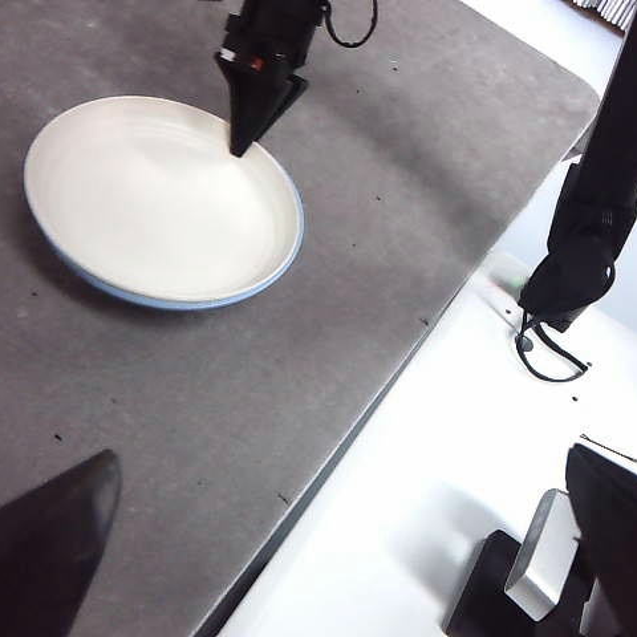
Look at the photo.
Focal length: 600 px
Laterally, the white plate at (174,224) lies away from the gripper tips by 14.9 cm left.
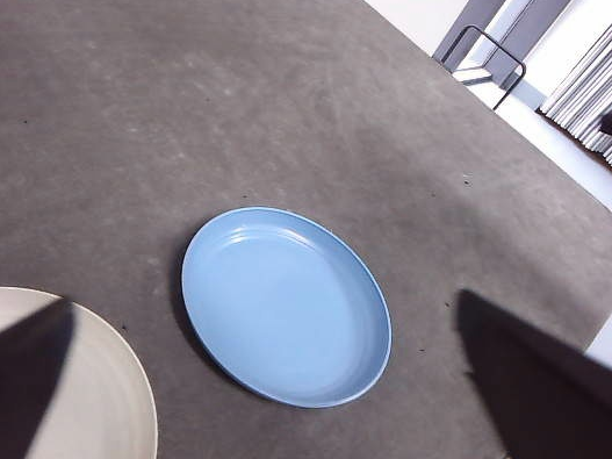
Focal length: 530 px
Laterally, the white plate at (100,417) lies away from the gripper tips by 11.5 cm left.
